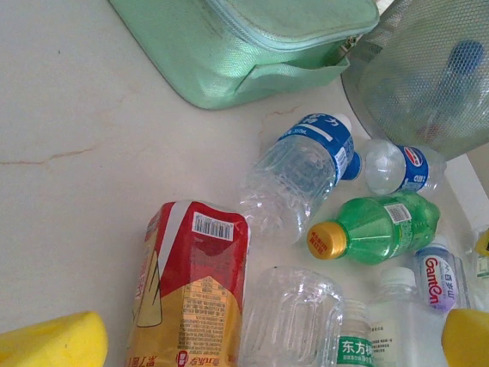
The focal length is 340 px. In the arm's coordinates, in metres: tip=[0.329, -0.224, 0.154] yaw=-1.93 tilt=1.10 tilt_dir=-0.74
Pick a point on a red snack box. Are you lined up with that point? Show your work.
Red snack box: pixel (192, 289)
Where the gripper would land if lowered vertically: (166, 356)
Error right in the picture ~ 0.005 m
Error up in the picture ~ 0.031 m
Picture right, in the arm's axes = (cos(yaw), sin(yaw)) = (cos(-1.93), sin(-1.93)) = (-0.352, -0.936)
Picture up, in the arm's axes = (-sin(yaw), cos(yaw)) = (0.936, -0.352)
Move = error right * picture right + error up * picture up = 0.005 * (-0.352, -0.936) + 0.031 * (0.936, -0.352) = (0.027, -0.016) m
Goal = tip + move = (0.329, -0.224) + (0.027, -0.016) = (0.356, -0.240) m
Distance to move = sqrt(0.027**2 + (-0.016)**2) = 0.031 m
Lined up (within 0.02 m)? 0.031 >= 0.02, so no
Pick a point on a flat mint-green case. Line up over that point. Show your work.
Flat mint-green case: pixel (250, 39)
Where the gripper would land if lowered vertically: (166, 356)
Error right in the picture ~ 0.015 m
Error up in the picture ~ 0.198 m
Picture right, in the arm's axes = (cos(yaw), sin(yaw)) = (cos(-1.93), sin(-1.93)) = (-0.352, -0.936)
Picture up, in the arm's axes = (-sin(yaw), cos(yaw)) = (0.936, -0.352)
Move = error right * picture right + error up * picture up = 0.015 * (-0.352, -0.936) + 0.198 * (0.936, -0.352) = (0.180, -0.084) m
Goal = tip + move = (0.329, -0.224) + (0.180, -0.084) = (0.509, -0.308) m
Distance to move = sqrt(0.180**2 + (-0.084)**2) = 0.199 m
Lined up to begin with (within 0.02 m)? 0.199 >= 0.02, so no
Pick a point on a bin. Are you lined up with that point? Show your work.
Bin: pixel (456, 74)
Where the gripper would land if lowered vertically: (166, 356)
Error right in the picture ~ 0.240 m
Error up in the picture ~ 0.273 m
Picture right, in the arm's axes = (cos(yaw), sin(yaw)) = (cos(-1.93), sin(-1.93)) = (-0.352, -0.936)
Picture up, in the arm's axes = (-sin(yaw), cos(yaw)) = (0.936, -0.352)
Move = error right * picture right + error up * picture up = 0.240 * (-0.352, -0.936) + 0.273 * (0.936, -0.352) = (0.171, -0.321) m
Goal = tip + move = (0.329, -0.224) + (0.171, -0.321) = (0.500, -0.545) m
Distance to move = sqrt(0.171**2 + (-0.321)**2) = 0.364 m
Lined up (within 0.02 m)? 0.364 >= 0.02, so no
